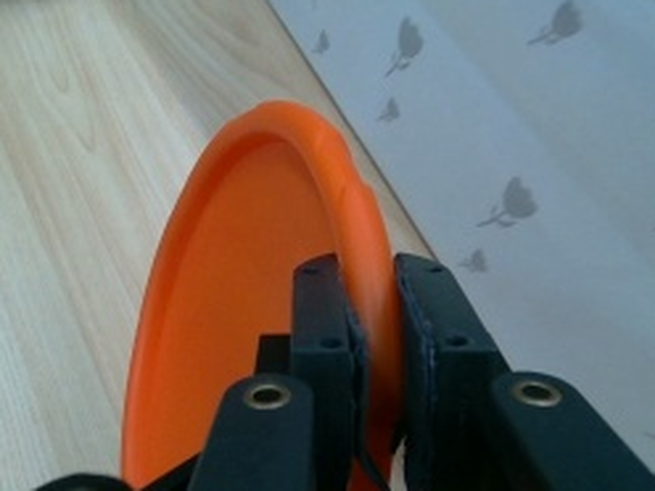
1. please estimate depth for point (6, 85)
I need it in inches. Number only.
13.3
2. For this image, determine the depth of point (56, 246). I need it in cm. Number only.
28.9
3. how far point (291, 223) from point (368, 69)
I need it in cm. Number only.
17.3
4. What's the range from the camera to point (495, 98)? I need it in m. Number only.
0.239
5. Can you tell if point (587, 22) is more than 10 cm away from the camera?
Yes.
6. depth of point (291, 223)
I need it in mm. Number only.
174
